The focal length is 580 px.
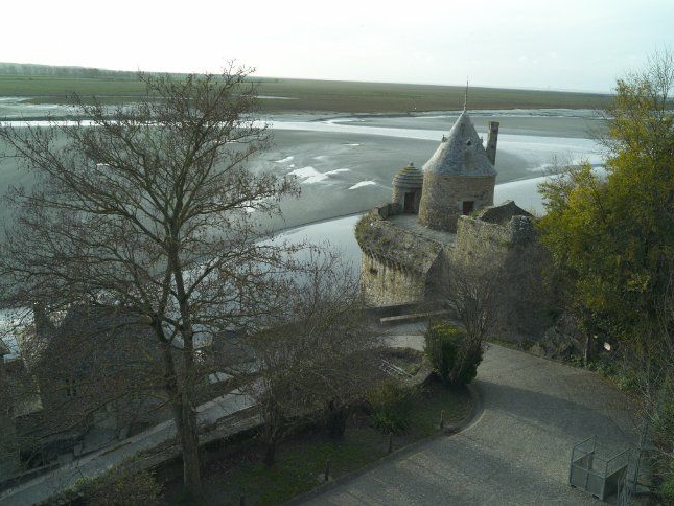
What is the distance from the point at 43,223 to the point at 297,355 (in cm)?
513

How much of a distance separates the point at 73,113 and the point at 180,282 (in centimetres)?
385

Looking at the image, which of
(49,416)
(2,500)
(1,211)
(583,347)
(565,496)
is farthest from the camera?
(1,211)

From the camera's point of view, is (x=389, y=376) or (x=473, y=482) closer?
(x=473, y=482)

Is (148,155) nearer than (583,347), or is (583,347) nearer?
(148,155)

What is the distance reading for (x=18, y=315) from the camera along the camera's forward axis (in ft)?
31.5

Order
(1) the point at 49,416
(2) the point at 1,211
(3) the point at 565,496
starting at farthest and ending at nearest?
(2) the point at 1,211, (3) the point at 565,496, (1) the point at 49,416

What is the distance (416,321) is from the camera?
20764 mm

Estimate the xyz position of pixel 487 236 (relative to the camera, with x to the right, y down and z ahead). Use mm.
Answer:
(4798, -516, 18595)

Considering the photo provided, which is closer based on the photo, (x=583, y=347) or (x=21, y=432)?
(x=21, y=432)

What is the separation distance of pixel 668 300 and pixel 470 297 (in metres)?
5.08

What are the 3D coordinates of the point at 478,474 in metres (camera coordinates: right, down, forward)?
(2.86, 4.48, 11.83)

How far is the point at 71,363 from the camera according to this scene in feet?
30.3

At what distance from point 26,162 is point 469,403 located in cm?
1149

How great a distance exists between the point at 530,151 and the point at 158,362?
57486mm

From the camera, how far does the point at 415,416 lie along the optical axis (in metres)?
14.4

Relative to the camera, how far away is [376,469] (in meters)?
12.1

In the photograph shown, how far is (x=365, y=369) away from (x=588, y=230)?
23.0 ft

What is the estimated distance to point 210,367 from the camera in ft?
32.5

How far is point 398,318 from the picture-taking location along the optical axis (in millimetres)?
20737

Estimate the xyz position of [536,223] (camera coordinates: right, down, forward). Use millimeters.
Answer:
(5930, -885, 17322)

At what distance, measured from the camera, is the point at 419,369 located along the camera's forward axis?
1630 centimetres

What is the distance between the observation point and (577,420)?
1392cm
